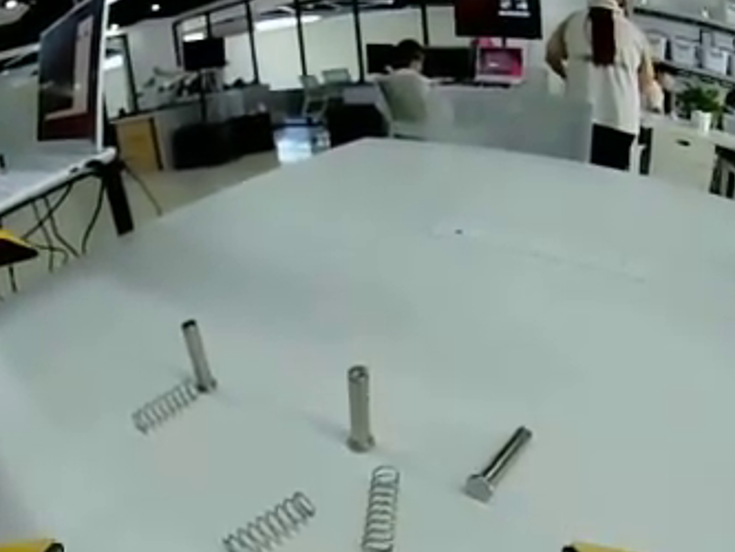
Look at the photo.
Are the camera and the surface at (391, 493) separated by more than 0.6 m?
no
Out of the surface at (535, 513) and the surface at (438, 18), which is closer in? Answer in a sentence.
It's the surface at (535, 513).
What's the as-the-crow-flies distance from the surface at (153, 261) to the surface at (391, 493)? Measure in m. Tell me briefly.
Around 0.475 m, point to point.
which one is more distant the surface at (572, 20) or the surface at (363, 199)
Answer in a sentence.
The surface at (572, 20) is the more distant one.
